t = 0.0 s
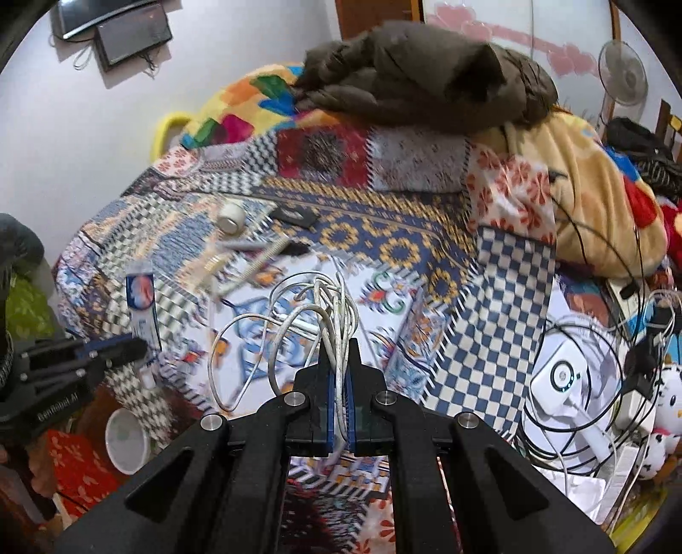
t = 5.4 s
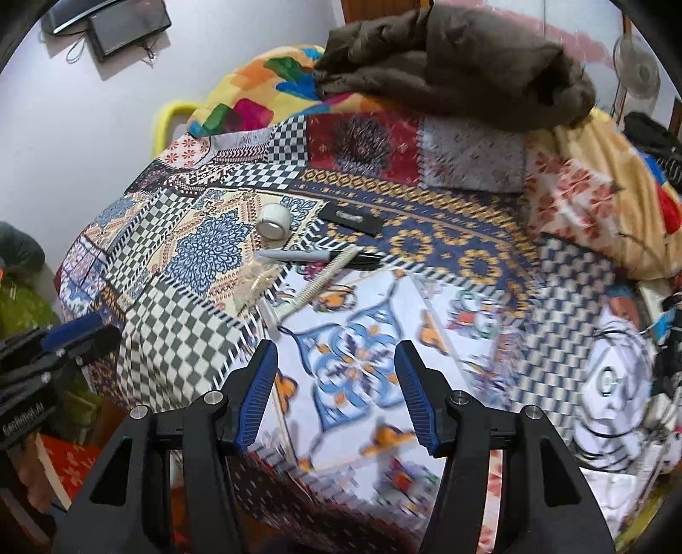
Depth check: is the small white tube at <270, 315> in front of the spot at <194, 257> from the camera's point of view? Yes.
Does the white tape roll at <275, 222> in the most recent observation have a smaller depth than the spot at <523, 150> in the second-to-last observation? Yes.
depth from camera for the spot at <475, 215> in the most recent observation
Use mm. 258 millimetres.
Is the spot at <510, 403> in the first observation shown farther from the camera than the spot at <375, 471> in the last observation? Yes.
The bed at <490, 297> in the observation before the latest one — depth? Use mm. 276 millimetres.
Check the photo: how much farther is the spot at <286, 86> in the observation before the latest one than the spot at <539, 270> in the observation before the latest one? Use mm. 451 millimetres.
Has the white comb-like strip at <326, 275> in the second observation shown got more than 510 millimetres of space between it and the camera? No.
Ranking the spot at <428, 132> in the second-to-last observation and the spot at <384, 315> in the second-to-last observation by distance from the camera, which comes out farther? The spot at <428, 132> in the second-to-last observation.
